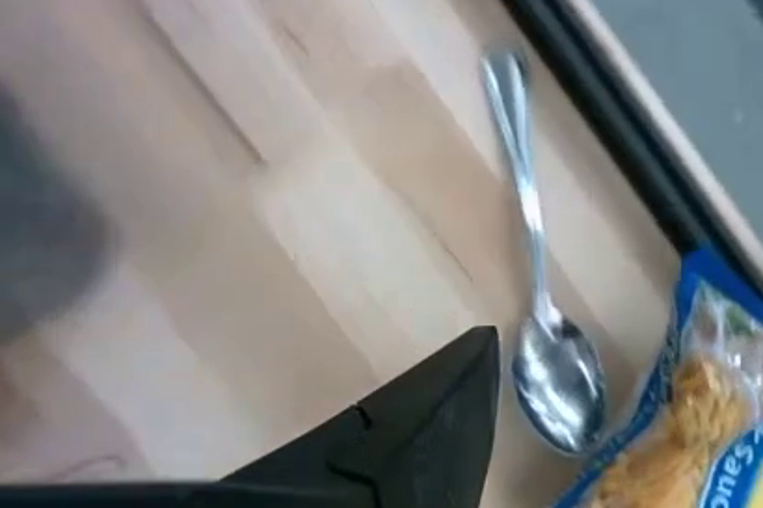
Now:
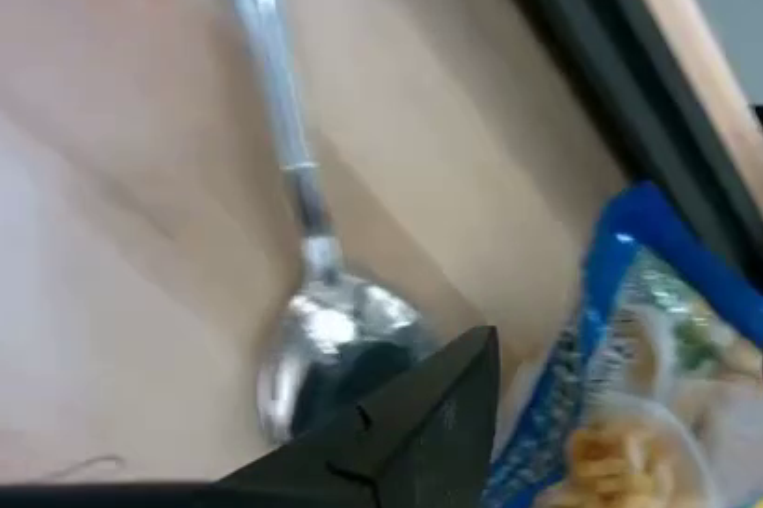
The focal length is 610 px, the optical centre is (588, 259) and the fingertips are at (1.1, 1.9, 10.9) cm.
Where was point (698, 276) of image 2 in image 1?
[735, 293]
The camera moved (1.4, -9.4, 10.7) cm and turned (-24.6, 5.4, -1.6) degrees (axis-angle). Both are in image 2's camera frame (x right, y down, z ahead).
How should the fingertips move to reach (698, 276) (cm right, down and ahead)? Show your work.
Match in image 1: (735, 293)
Lens distortion: small
Without the rotation = (735, 293) rotated by (24.6, -5.4, 1.6) degrees = (685, 25)
Disparity in y = 25 - 276 = -251 px
Pixels from centre = 25 - 259 = -234 px
Depth = (focal length * move down - pixels from centre * move ahead) / disparity = (610 * (-9.4) - (-234) * 10.7) / (-251) = (-5734 - (-2503.8)) / (-251) = -3230.2 / (-251) = 12.9 cm
Right of the camera = (x - centre x) * depth / focal length = (698 - 588) * 12.9 / 610 = 2.3 cm
Down from the camera = (y - centre y) * depth / focal length = (276 - 259) * 12.9 / 610 = 0.4 cm
Offset = (right, down, depth) - fingertips = (2.3, 0.4, 12.9) - (1.1, 1.9, 10.9) = (1.2, -1.5, 2.0) cm
Between the fingers? no
